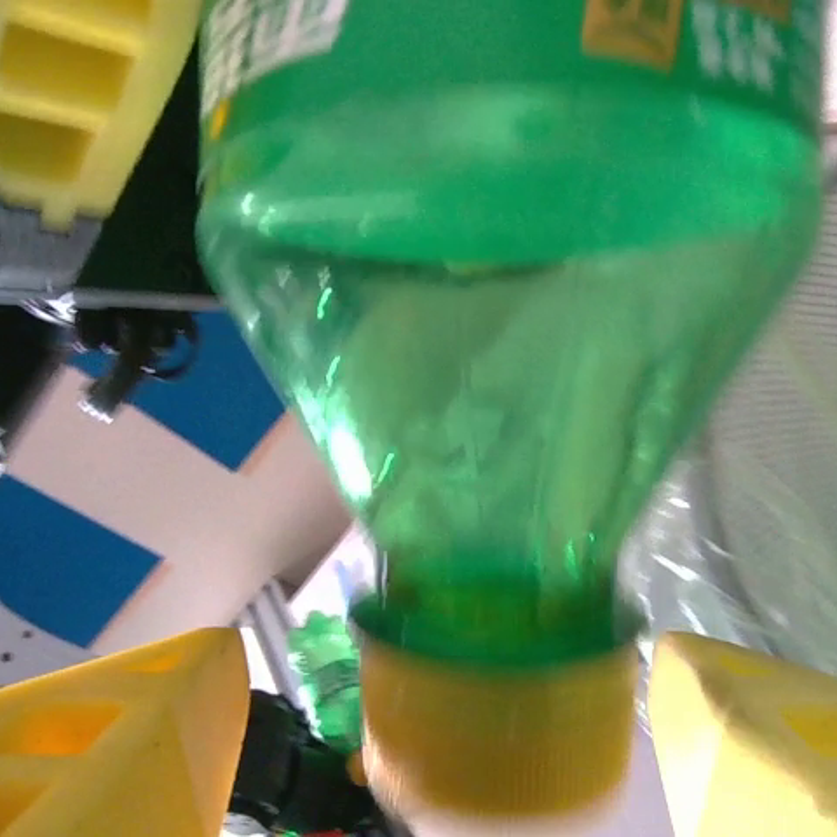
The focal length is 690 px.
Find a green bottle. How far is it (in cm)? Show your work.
Position in the image: (325, 654)
Endpoints: (308, 616), (357, 748)
Span in the image = √((357 - 308)² + (748 - 616)²) = 141 px
Physical span ≈ 12.8 cm
Depth = focal length · physical span / span in the image = 690 · 12.8 / 141 = 62.6 cm
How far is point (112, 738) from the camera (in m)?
0.064
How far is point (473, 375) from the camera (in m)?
0.062
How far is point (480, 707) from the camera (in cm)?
6.8
